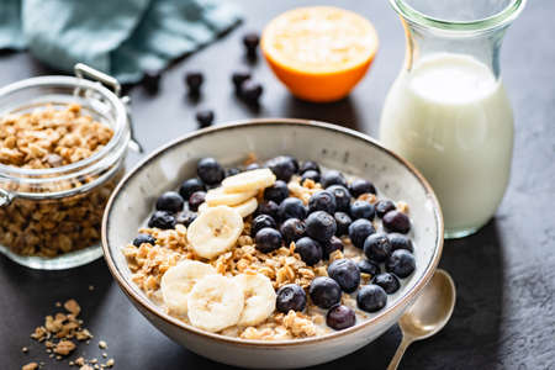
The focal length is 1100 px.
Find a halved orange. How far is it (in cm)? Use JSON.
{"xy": [320, 51], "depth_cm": 69.5}
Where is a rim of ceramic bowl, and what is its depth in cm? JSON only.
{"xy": [270, 343], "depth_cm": 48.4}
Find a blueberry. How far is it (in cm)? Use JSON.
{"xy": [324, 292], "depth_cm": 51.5}
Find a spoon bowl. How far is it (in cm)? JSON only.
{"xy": [431, 307], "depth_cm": 55.9}
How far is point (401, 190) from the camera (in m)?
0.584
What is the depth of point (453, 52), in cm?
58.4
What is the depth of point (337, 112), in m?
0.703
